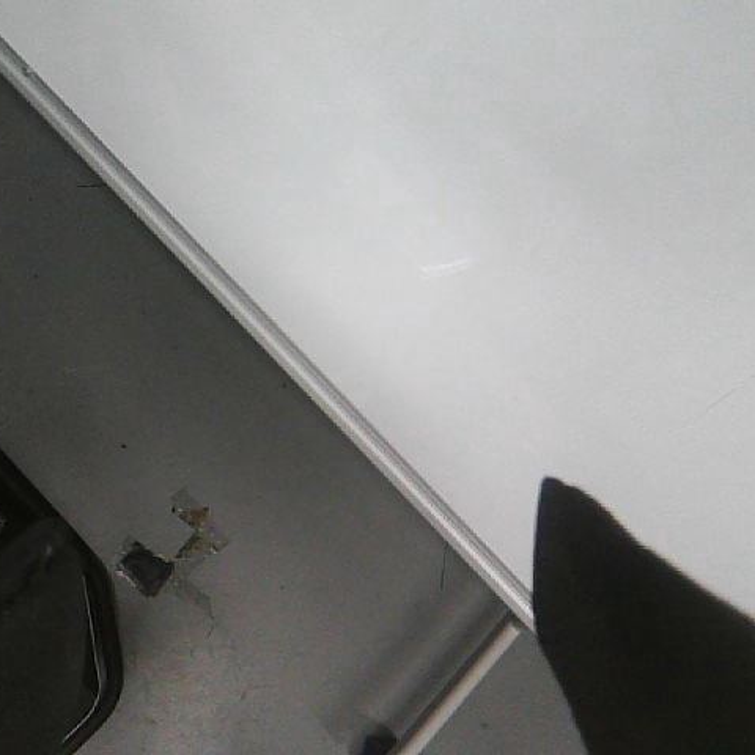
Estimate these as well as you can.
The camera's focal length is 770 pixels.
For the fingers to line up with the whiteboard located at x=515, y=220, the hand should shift 8 cm right.
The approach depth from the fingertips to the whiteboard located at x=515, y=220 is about 22 cm.
